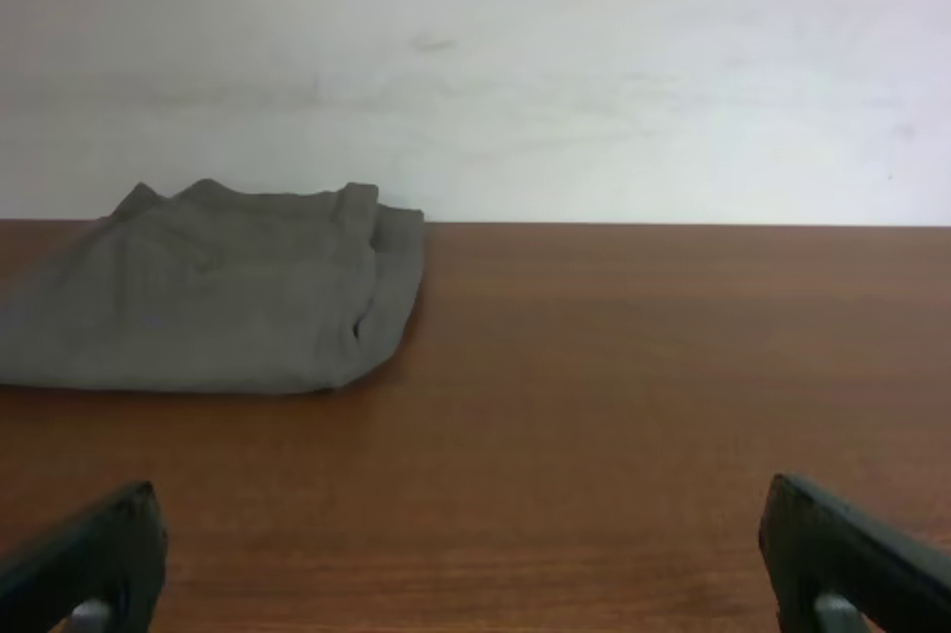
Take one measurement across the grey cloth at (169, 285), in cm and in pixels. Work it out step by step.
Physical size: about 30.6 cm
Edge pixels: (15, 283), (416, 290)
Size in pixels = sqrt((416 - 15)^2 + (290 - 283)^2) = 401 px
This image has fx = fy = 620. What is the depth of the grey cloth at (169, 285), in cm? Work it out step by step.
Depth = focal length * physical size / size in pixels = 620 * 30.6 / 401 = 47.3 cm
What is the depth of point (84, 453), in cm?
35.0
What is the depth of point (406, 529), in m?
0.306
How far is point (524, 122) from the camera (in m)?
0.586
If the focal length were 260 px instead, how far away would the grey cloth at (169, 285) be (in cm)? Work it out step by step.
Depth = focal length * physical size / size in pixels = 260 * 30.6 / 401 = 19.8 cm
